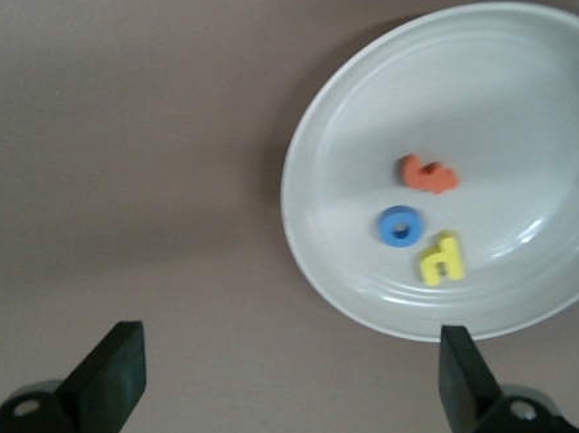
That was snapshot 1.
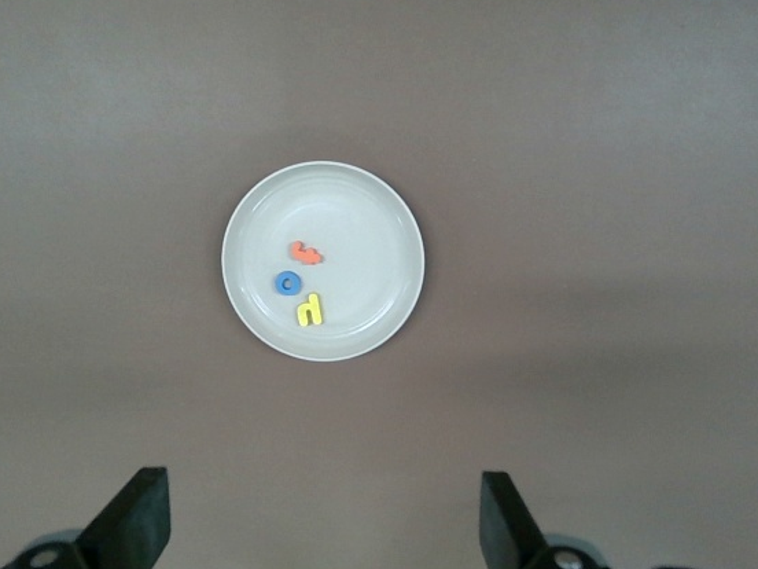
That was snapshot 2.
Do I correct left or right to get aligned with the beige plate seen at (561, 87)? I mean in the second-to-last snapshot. Right
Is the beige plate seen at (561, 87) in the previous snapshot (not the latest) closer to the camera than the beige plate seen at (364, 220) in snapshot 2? Yes
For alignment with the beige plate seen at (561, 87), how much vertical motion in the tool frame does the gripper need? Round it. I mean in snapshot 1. Up by 3 inches
